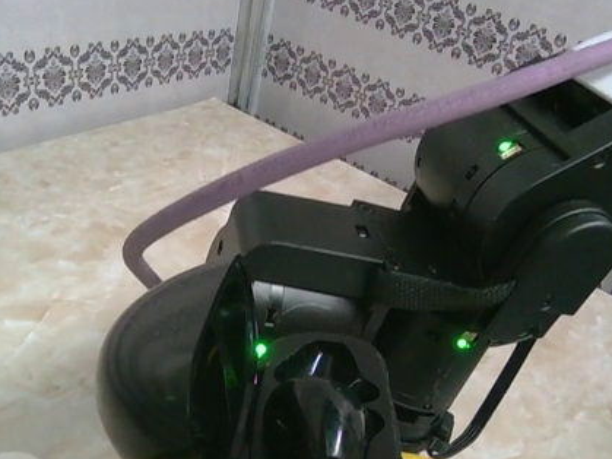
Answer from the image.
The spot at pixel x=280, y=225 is 0.237 m above the tabletop.
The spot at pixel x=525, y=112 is 0.286 m above the tabletop.
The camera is 0.343 m above the tabletop.
